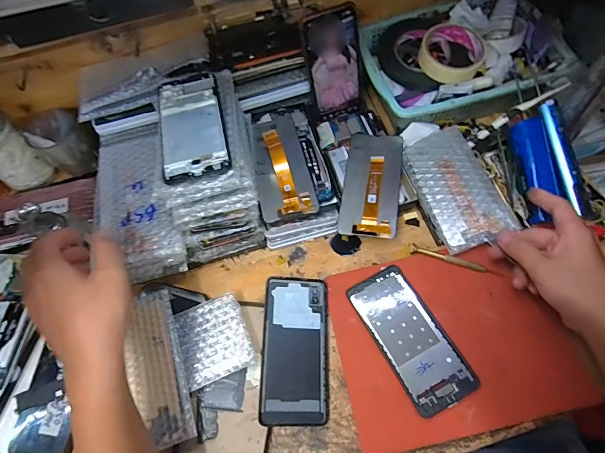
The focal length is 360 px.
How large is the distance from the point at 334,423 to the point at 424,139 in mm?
379

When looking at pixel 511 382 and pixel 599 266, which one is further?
pixel 511 382

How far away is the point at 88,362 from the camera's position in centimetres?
29.1

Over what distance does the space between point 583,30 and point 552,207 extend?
23.47 inches

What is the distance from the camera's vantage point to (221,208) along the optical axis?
0.403 m

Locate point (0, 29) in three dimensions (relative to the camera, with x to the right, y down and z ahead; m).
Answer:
(-0.305, -0.199, 0.379)

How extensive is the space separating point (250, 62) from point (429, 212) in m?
0.301

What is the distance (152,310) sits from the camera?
1.422ft

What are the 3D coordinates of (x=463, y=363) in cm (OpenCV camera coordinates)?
(17.5, 14.9, 38.6)

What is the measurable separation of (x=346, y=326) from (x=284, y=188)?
0.186 meters

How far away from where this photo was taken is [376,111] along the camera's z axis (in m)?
0.565

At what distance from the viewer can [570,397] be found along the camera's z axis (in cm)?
37.2

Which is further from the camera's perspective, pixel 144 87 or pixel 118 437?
pixel 144 87

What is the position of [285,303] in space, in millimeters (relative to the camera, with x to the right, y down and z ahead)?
(-21, 93, 435)

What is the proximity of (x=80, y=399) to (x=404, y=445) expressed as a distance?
0.306 m

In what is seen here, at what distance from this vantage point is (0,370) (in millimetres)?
430

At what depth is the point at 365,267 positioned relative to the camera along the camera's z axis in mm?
462

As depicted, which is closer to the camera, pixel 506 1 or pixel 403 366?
pixel 403 366

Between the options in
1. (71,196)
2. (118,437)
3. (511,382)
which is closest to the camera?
(118,437)

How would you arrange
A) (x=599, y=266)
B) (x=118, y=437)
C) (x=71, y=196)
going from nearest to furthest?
(x=118, y=437), (x=599, y=266), (x=71, y=196)

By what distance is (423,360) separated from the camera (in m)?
0.395

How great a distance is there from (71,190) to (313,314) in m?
0.400

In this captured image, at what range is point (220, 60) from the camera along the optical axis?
1.524 ft
